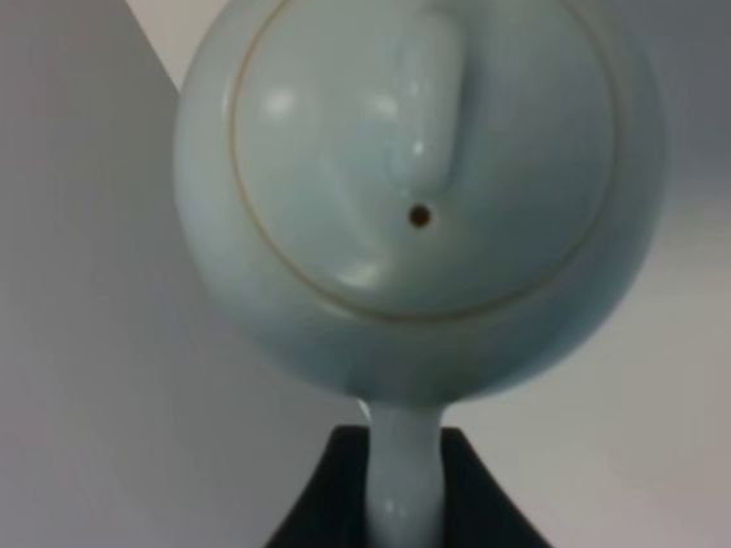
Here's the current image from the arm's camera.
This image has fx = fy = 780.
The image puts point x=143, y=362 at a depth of 44.4 cm.
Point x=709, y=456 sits 25.6 cm from the camera.
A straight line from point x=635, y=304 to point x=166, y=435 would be 29.9 cm long.
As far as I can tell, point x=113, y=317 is 43.7 cm from the camera.
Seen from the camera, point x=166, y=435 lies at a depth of 45.1 cm.
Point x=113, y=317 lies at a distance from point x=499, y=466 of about 22.9 cm.
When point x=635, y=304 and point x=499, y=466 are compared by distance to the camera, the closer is point x=635, y=304.
